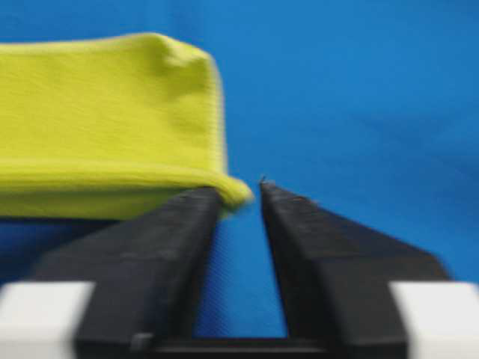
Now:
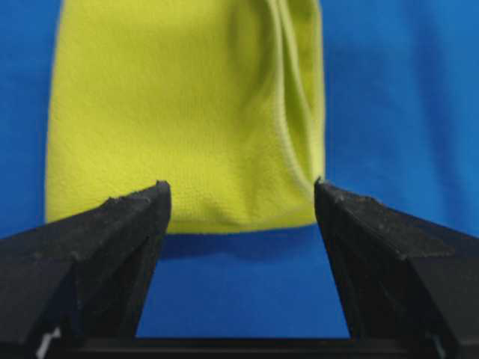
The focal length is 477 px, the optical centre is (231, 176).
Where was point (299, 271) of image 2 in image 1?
out of view
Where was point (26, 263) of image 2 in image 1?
on the gripper
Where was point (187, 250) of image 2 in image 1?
out of view
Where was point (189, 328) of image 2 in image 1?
out of view
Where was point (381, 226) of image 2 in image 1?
on the gripper
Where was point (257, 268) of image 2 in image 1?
out of view
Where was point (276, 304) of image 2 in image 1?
out of view
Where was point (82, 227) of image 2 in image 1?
on the gripper
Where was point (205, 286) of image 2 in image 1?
out of view
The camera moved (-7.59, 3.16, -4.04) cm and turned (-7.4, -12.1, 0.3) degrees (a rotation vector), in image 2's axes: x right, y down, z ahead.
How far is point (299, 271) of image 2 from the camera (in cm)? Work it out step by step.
In image 1: out of view, so can't triangulate
Estimated depth ≈ 24.1 cm
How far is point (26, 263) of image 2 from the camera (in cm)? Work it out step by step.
In image 1: it moves with the camera, so can't triangulate
Estimated depth ≈ 7.9 cm
